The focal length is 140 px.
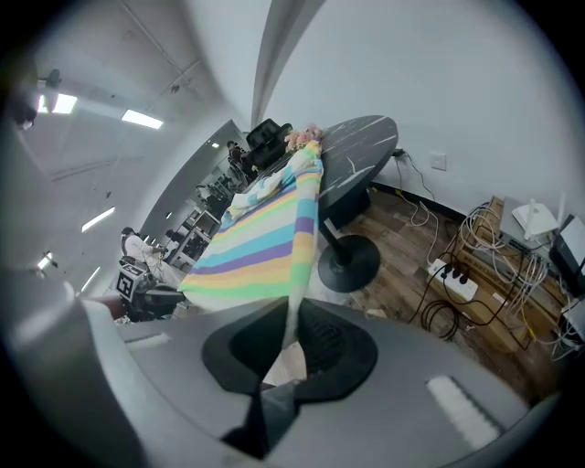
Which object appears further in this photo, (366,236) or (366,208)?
(366,208)

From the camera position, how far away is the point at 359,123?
1.232 feet

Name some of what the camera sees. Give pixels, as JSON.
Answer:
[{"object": "fabric", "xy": [265, 238]}]

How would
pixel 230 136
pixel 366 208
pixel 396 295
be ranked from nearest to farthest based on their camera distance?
pixel 396 295, pixel 366 208, pixel 230 136

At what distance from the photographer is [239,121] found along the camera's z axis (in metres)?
3.122

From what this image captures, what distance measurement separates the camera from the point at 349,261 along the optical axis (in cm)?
84.8

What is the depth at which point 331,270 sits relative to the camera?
0.906 m

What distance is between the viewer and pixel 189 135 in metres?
2.814

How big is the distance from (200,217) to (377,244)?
502.8 centimetres

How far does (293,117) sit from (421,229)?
172.3 centimetres

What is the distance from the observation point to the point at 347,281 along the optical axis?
78.5 centimetres

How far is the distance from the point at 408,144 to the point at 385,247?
2.045 feet

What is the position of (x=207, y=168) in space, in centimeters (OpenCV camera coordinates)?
(-300.8, -207.6, 403.3)

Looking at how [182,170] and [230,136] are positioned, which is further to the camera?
[230,136]

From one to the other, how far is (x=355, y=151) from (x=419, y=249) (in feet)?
2.411

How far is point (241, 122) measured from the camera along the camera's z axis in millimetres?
3111

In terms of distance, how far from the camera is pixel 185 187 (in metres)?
3.919

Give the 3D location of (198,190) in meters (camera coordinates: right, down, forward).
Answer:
(-3.383, -1.350, 4.139)
